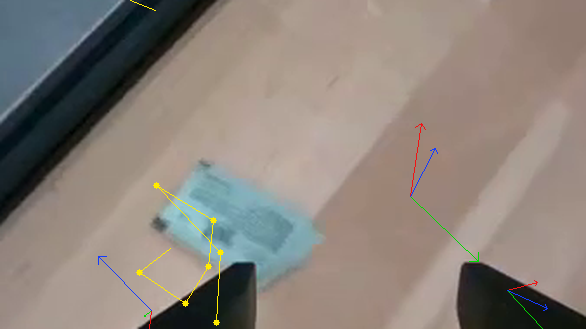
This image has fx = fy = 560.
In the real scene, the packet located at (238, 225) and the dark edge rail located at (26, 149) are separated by 8.7cm, point to point.
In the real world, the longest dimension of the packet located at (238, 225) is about 5.9cm.
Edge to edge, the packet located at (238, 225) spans 3.5cm.
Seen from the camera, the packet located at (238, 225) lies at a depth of 22.0cm.
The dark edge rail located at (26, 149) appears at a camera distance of 21.6cm.
